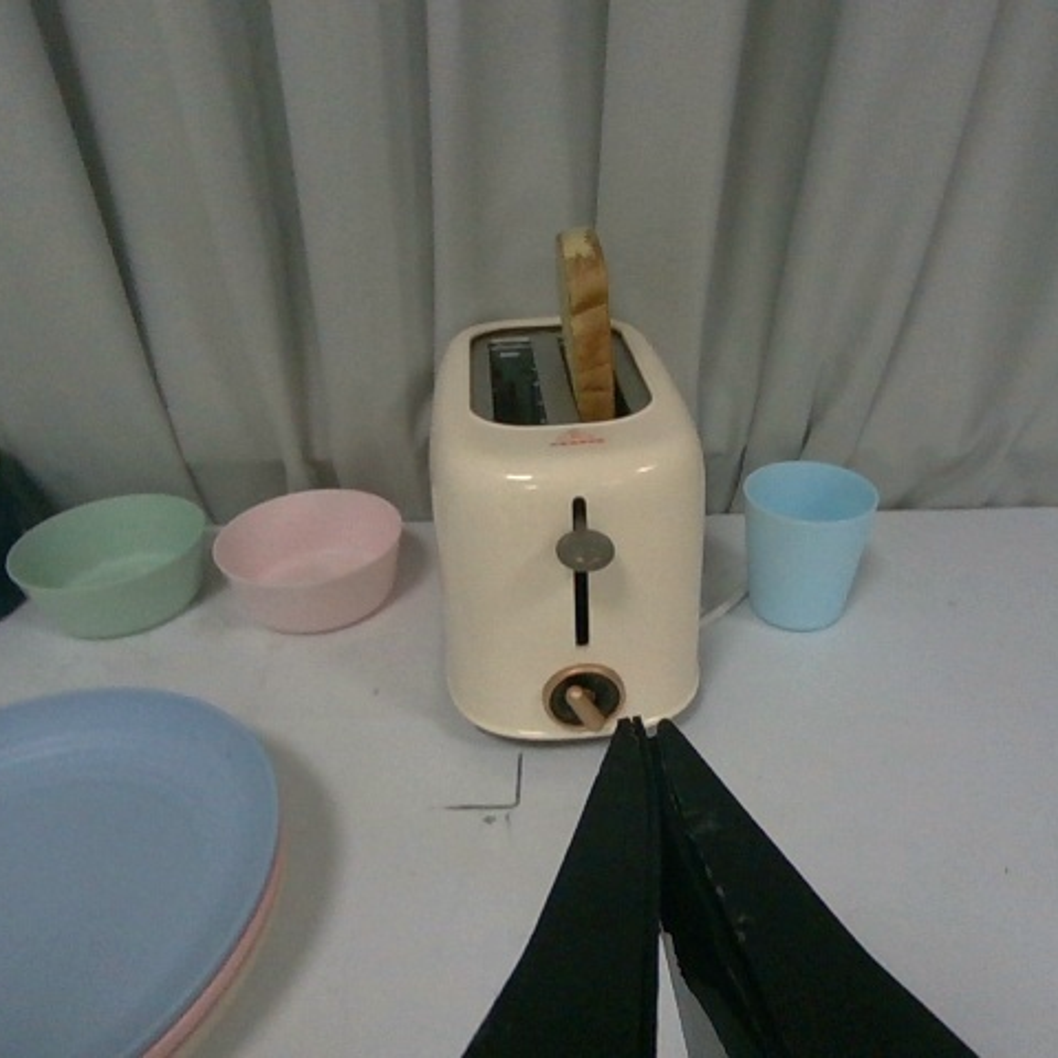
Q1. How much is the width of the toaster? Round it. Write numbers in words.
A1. Five inches.

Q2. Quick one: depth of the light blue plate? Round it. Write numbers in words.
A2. Fifteen inches.

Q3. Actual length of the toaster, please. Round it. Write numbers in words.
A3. Eight inches.

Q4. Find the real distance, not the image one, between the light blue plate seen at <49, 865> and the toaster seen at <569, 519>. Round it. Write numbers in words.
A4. Eleven inches.

